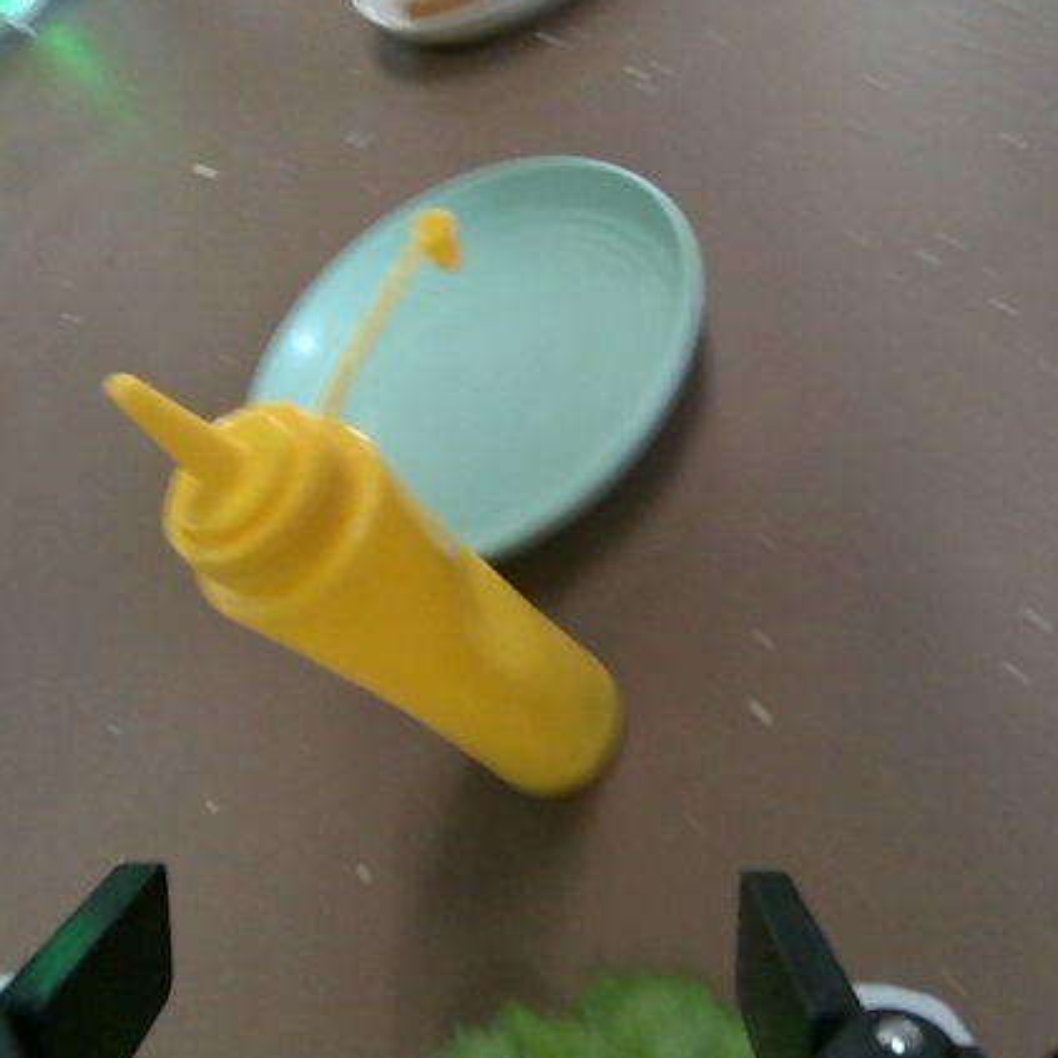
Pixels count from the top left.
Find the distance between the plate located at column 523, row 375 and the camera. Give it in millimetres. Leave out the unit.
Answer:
381
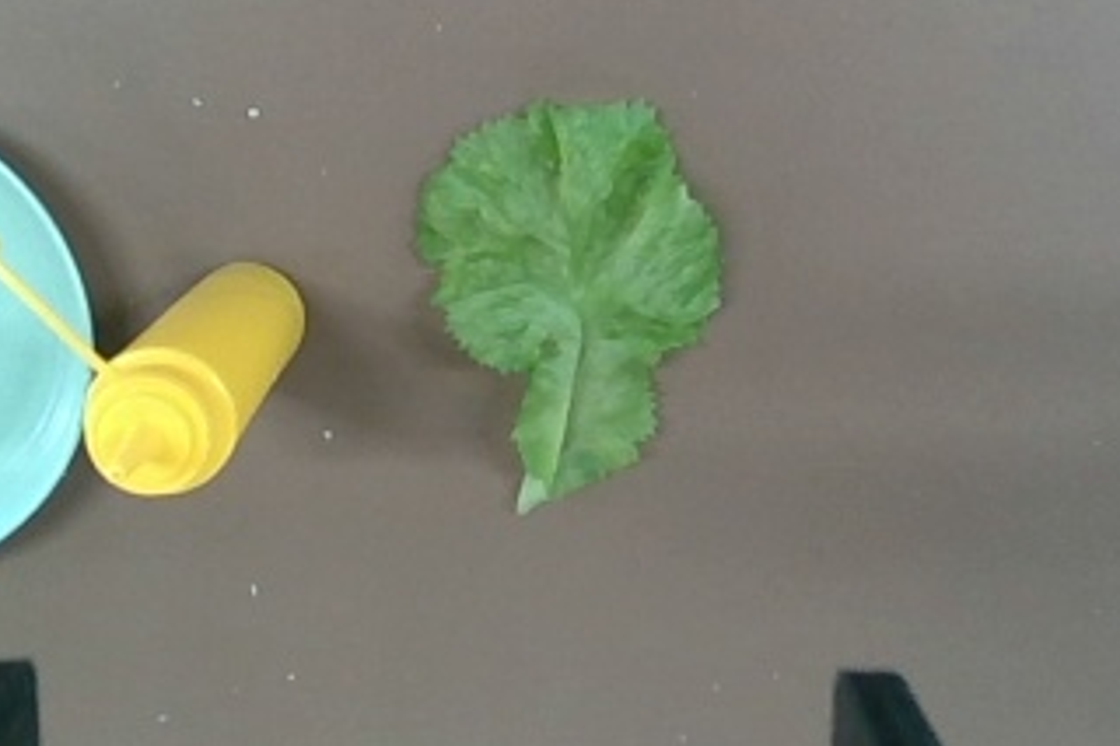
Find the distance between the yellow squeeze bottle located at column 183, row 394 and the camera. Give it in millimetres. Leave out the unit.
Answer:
407
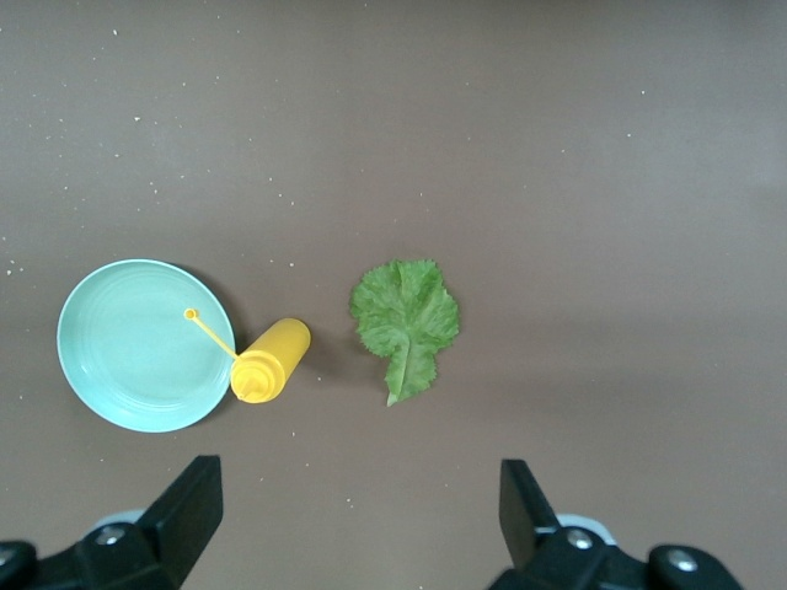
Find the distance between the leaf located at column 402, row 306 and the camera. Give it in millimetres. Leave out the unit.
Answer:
532
